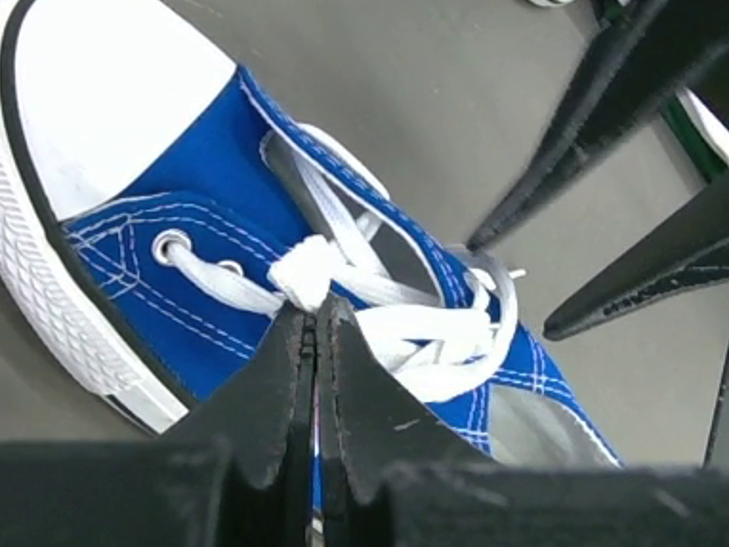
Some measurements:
Depth to the spot at pixel (128, 121), please.
6.8 inches
Depth to the spot at pixel (37, 477), please.
1.3 inches
Depth to the spot at pixel (124, 269), please.
6.8 inches
Depth to the spot at pixel (20, 6), please.
6.4 inches
